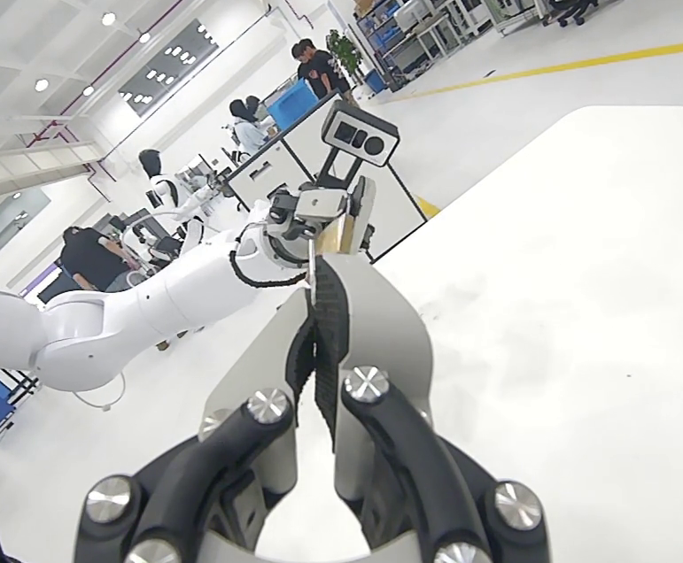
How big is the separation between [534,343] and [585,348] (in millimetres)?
39

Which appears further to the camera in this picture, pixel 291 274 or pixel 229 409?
pixel 291 274

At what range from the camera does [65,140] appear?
5.35 meters

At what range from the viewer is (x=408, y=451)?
7.6 cm

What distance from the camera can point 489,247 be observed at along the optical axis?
0.50 m

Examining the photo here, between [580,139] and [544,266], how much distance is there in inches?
9.65

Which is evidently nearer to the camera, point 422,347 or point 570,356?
point 422,347

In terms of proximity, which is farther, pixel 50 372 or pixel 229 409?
pixel 50 372

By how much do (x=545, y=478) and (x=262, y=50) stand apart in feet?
20.97

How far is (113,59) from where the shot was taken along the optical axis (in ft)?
17.44

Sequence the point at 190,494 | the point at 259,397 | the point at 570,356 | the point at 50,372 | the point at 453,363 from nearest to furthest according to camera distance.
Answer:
the point at 190,494 < the point at 259,397 < the point at 570,356 < the point at 453,363 < the point at 50,372

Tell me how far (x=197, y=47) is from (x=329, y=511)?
21.471 feet

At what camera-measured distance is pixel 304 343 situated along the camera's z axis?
0.11 metres

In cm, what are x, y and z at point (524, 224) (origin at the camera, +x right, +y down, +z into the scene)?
(20.6, -6.6, 49.4)

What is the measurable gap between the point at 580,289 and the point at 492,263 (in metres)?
0.12

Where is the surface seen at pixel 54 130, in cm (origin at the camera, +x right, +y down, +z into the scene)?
(-386.9, -208.5, 527.2)

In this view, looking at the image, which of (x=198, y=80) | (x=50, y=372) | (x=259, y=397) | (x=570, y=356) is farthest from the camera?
(x=198, y=80)

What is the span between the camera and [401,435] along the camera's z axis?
0.08 meters

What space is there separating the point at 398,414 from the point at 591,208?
1.440 feet

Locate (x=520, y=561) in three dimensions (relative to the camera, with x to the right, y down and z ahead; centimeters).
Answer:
(2.7, 4.2, 6.5)

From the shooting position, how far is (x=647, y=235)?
0.36m

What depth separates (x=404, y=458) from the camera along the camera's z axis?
75mm

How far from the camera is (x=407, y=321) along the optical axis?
3.97 inches
